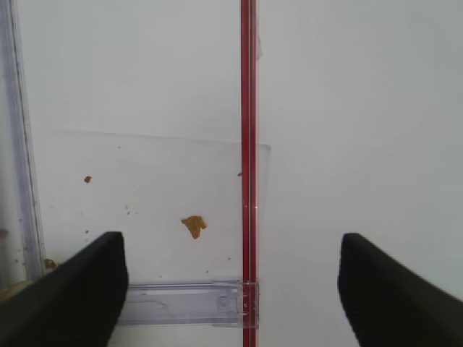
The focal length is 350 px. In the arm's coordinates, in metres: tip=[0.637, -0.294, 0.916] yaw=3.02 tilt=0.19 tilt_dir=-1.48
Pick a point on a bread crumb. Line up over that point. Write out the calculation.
Bread crumb: at (193, 225)
Spot straight below the gripper: (239, 169)
Error right in the image ≈ -0.034 m
Error up in the image ≈ -0.043 m
Image right, in the arm's axes = (cos(yaw), sin(yaw)) = (cos(3.02), sin(3.02)) = (-0.993, 0.121)
Image up, in the arm's axes = (-sin(yaw), cos(yaw)) = (-0.121, -0.993)
Move = error right × image right + error up × image up = -0.034 × (-0.993, 0.121) + (-0.043) × (-0.121, -0.993) = (0.039, 0.039) m
Goal = tip + move = (0.637, -0.294) + (0.039, 0.039) = (0.676, -0.255) m
Distance to move = √(0.039² + 0.039²) = 0.055 m
Already lined up (within 0.02 m)? 0.055 ≥ 0.02, so no
